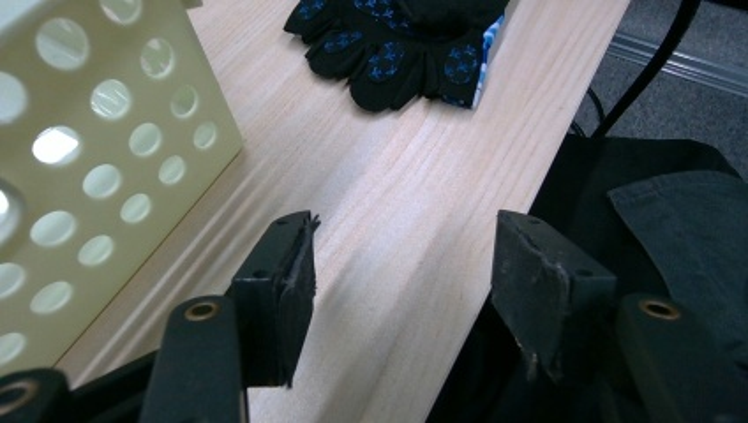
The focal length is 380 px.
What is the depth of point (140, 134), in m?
0.099
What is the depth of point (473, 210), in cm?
13.3
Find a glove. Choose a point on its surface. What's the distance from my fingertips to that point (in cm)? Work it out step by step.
Where the fingertips would meet: at (406, 237), depth: about 11.4 cm
Glove: at (403, 57), depth: about 15.1 cm
Forward = object depth - fingertip depth = 15.1 - 11.4 = 3.7 cm
Right of the fingertips: about 0.2 cm
Down from the fingertips: about -6.8 cm
Straight-line distance = sqrt(forward^2 + right^2 + down^2) = sqrt(3.7^2 + 0.2^2 + (-6.8)^2) = 7.7 cm
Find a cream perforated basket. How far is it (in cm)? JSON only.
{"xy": [120, 138], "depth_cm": 9.4}
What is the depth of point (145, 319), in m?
0.119
